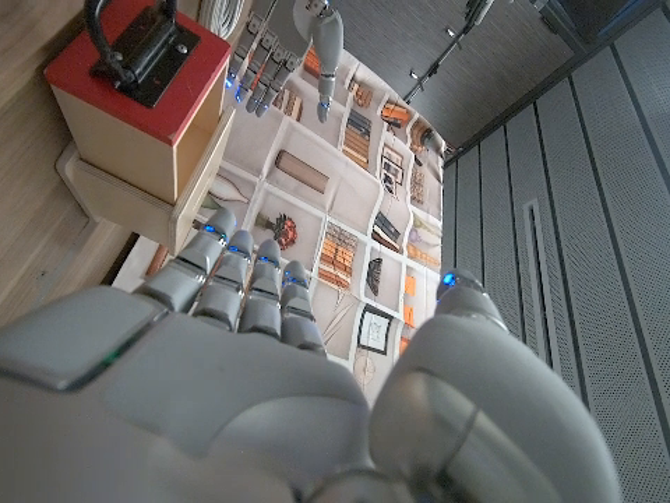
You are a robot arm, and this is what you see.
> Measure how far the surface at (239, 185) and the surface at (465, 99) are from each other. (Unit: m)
about 1.968 meters
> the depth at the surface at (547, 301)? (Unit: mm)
about 1449 millimeters
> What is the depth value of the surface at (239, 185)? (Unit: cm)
about 77.3 centimeters
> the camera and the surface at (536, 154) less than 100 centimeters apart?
no
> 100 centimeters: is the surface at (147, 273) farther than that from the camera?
no
